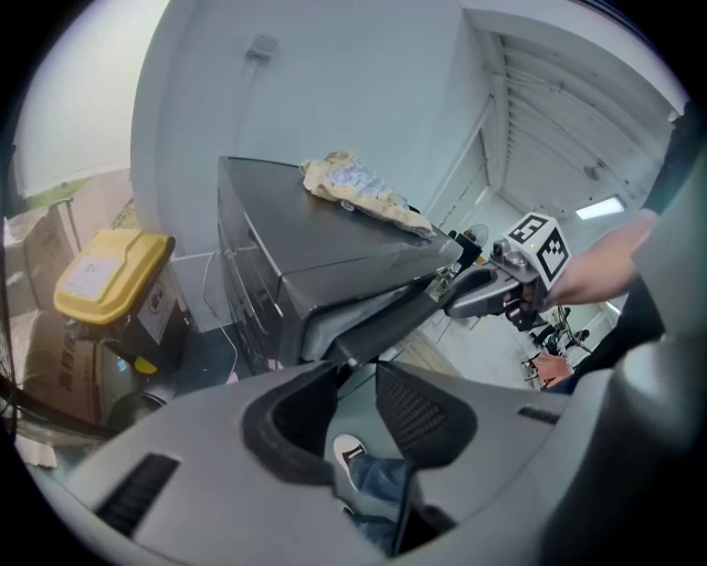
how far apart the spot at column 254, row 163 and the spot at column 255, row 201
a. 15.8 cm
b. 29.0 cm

b

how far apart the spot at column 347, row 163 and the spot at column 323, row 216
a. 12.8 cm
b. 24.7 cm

b

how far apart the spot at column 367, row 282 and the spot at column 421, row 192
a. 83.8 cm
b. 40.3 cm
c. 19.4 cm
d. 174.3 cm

d

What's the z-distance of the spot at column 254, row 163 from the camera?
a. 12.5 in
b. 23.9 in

a

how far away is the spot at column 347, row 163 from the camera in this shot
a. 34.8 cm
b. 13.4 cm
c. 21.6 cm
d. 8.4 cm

a

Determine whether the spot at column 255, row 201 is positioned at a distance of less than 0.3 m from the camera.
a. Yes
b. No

a

